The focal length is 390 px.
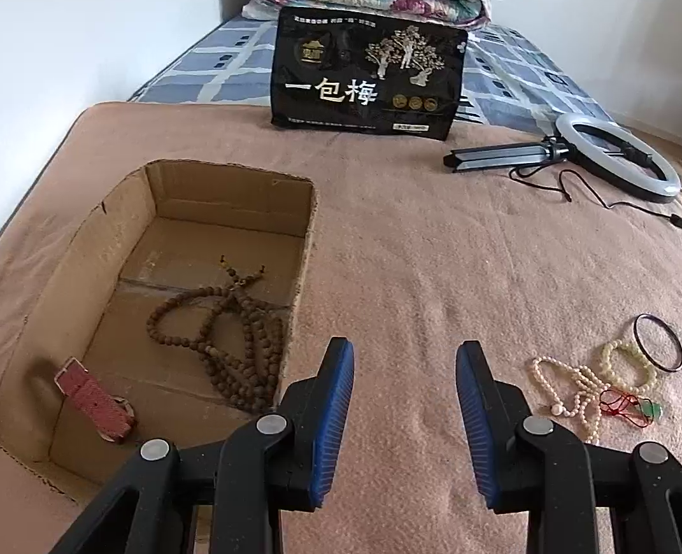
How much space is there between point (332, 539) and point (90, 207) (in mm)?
377

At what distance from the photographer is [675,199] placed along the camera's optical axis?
47.0 centimetres

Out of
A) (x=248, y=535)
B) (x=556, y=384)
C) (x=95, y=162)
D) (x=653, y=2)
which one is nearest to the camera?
(x=248, y=535)

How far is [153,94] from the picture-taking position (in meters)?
0.569

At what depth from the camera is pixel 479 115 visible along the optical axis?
0.592m

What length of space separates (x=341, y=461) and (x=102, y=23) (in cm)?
65.2

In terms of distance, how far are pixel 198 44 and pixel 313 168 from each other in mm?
636

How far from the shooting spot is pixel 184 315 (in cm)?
28.0

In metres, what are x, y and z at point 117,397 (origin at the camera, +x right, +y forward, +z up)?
(-0.156, 0.229, -0.083)

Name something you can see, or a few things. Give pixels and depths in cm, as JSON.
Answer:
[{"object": "bed", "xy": [433, 257], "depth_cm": 34.3}, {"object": "pink strap", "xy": [95, 404], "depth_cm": 17.6}]

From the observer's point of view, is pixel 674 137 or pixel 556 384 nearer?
pixel 556 384

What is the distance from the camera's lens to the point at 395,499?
0.686ft

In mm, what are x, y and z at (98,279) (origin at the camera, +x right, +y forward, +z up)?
(-195, 270, -6)

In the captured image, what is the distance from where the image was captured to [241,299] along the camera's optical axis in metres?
0.286

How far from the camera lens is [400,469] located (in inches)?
8.75

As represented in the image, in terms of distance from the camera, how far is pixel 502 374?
0.883 ft

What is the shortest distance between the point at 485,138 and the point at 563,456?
510mm

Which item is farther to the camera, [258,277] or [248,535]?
[258,277]
